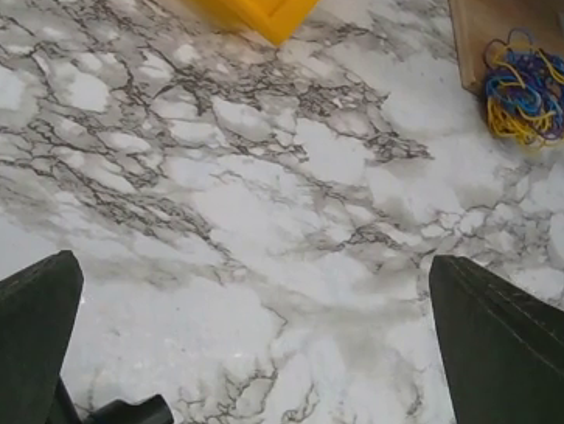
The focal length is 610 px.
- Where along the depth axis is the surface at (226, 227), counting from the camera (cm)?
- Roughly 32.1 centimeters
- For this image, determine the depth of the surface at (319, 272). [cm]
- Roughly 34.8 centimeters
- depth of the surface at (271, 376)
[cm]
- Roughly 30.6 centimeters
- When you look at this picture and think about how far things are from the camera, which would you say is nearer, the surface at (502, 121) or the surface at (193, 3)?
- The surface at (193, 3)
